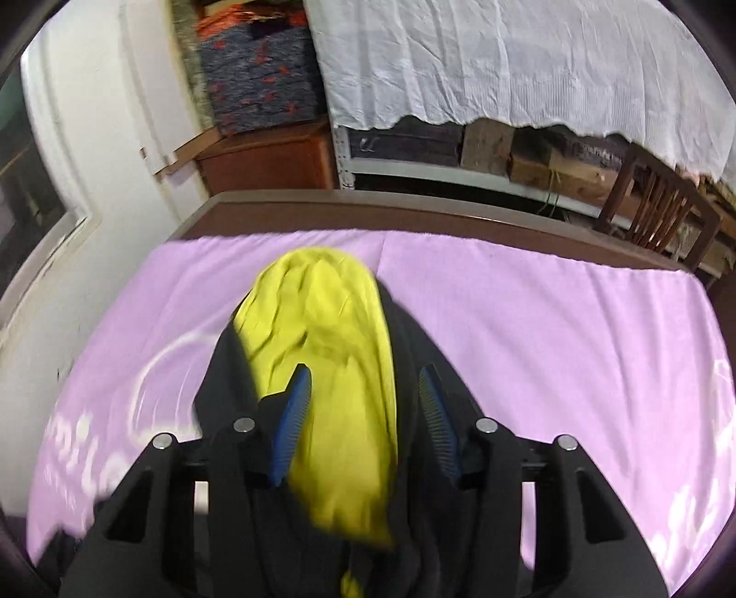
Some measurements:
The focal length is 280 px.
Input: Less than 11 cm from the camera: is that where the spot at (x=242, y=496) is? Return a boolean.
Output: true
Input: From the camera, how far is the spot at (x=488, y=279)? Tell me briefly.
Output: Close to 24.4 cm.
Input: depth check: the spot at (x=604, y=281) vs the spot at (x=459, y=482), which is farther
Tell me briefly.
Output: The spot at (x=604, y=281), by depth.
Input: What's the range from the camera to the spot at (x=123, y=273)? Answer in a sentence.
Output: It's 80.0 cm away.
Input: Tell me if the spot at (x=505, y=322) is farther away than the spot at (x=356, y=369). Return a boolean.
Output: true
